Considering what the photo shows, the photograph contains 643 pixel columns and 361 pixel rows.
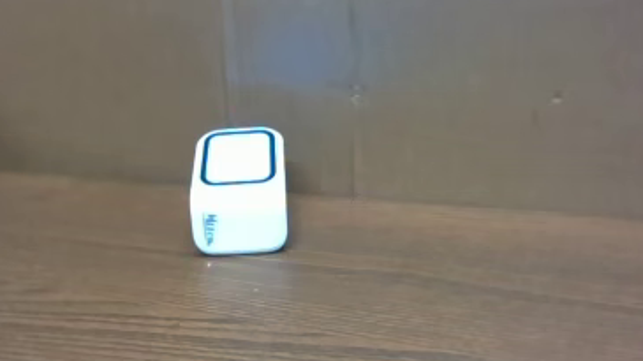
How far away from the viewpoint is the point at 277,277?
0.495 meters

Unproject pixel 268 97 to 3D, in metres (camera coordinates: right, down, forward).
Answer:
(-0.061, -0.092, 0.648)

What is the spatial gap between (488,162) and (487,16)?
14.2 cm

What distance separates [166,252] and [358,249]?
0.607 ft

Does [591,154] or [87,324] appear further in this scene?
[591,154]

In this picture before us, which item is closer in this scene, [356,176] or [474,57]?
[474,57]

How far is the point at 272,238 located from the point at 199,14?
0.902 feet

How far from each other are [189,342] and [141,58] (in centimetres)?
39.6

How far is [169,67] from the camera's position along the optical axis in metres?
0.670

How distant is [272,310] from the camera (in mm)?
448

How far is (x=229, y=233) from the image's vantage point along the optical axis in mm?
524

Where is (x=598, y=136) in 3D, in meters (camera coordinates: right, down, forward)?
(0.256, -0.040, 0.568)

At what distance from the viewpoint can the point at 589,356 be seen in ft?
1.286

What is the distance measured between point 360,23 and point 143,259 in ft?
1.039

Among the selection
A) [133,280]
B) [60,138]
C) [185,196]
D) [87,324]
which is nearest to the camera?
[87,324]

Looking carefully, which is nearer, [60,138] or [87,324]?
[87,324]

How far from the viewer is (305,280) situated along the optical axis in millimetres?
488

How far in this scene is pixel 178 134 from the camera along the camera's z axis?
0.700 metres

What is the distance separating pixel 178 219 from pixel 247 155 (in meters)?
0.118

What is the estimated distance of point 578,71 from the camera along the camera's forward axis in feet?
1.812

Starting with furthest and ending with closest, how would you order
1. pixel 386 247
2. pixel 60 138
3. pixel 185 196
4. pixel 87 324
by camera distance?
1. pixel 60 138
2. pixel 185 196
3. pixel 386 247
4. pixel 87 324

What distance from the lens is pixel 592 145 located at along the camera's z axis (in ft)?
1.873

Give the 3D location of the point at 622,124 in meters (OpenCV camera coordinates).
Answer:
(0.273, -0.050, 0.558)
